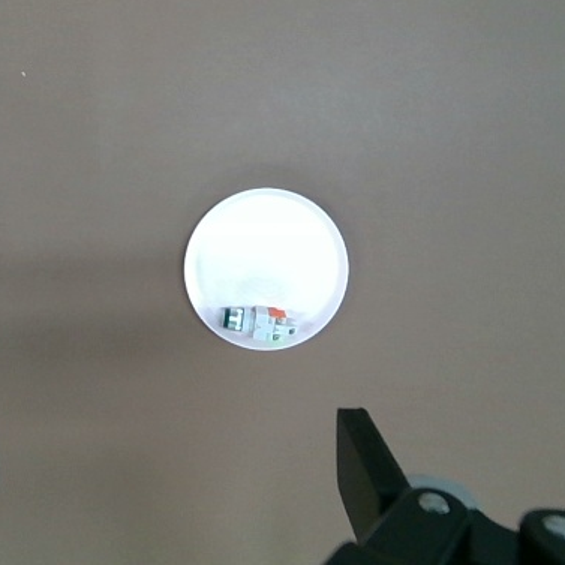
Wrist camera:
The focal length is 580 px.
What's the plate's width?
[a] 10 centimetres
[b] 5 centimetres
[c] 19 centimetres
[c] 19 centimetres
